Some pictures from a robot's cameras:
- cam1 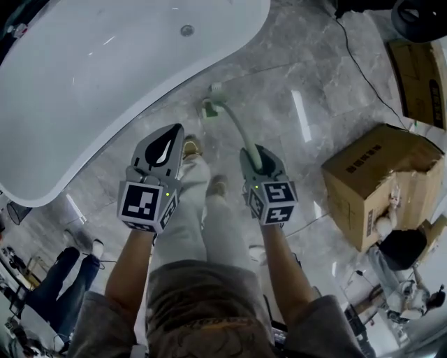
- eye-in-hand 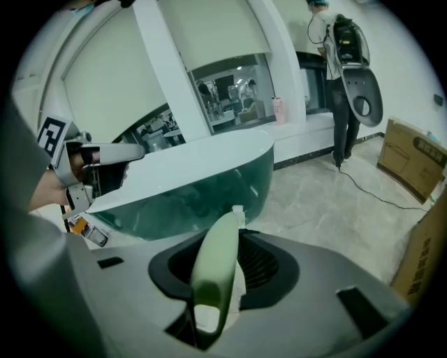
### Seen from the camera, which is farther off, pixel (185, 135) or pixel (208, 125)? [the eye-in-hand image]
Pixel (208, 125).

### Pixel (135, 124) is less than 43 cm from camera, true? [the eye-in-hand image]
No.

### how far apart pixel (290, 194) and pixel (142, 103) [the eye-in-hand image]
Around 153.6 cm.

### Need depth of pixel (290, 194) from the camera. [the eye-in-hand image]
Around 76.3 cm.

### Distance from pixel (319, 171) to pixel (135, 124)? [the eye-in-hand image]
Around 209.4 cm.

